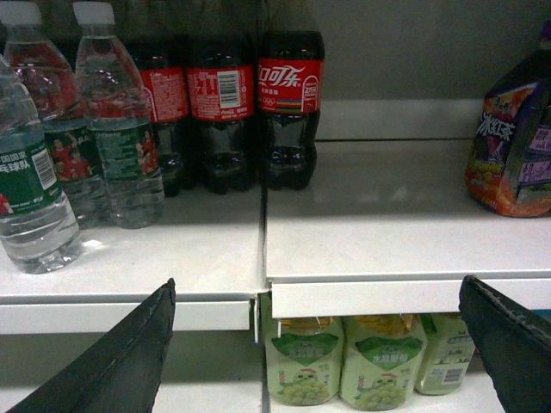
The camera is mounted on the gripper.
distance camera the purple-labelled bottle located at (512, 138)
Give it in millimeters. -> 360 mm
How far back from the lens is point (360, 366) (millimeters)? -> 394 mm
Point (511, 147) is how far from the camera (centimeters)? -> 36.2 cm
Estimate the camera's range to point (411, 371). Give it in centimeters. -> 39.8 cm
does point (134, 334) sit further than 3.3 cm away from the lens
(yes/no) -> Yes
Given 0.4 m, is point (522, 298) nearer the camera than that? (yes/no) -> Yes
